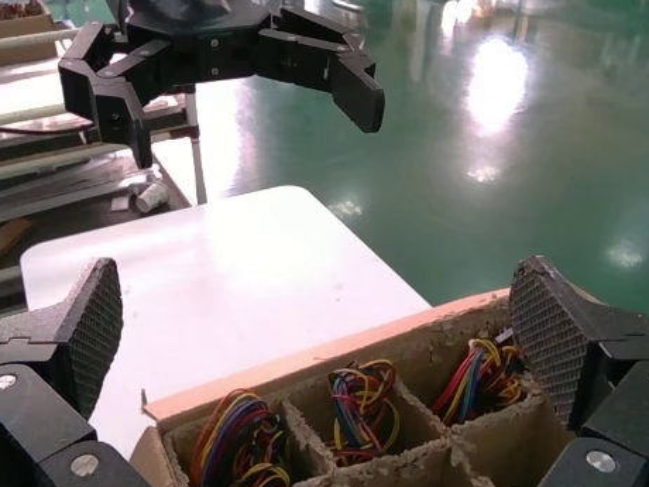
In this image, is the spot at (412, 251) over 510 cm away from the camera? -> No.
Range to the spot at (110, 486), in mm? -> The depth is 77 mm.
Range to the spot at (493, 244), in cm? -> The spot at (493, 244) sits about 222.8 cm away.
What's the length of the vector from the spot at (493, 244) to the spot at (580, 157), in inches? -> Around 33.2 in, point to point.
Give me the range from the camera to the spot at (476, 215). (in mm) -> Roughly 2390 mm from the viewpoint.
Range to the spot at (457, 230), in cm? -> It's roughly 230.7 cm from the lens.
